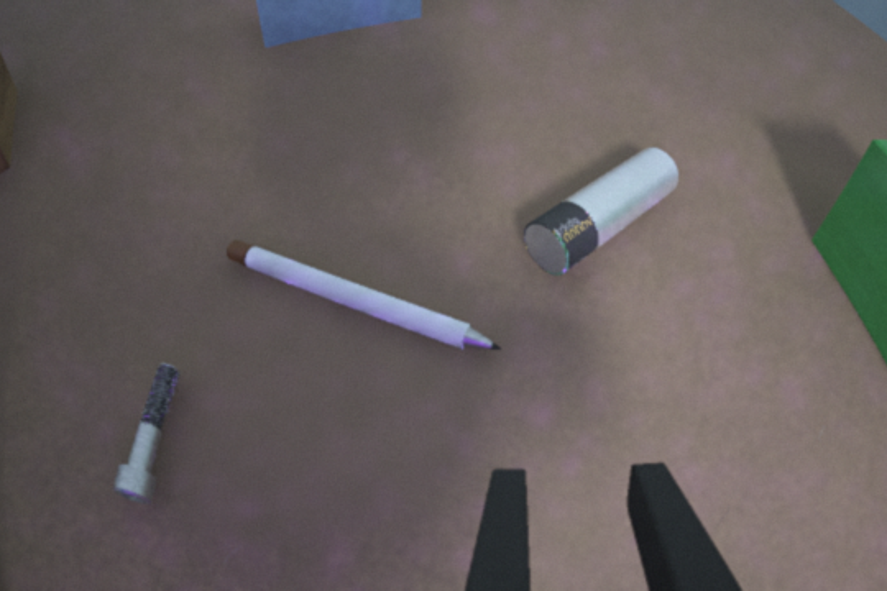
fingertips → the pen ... 107 mm
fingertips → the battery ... 118 mm
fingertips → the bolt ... 125 mm
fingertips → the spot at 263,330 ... 125 mm
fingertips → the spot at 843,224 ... 177 mm
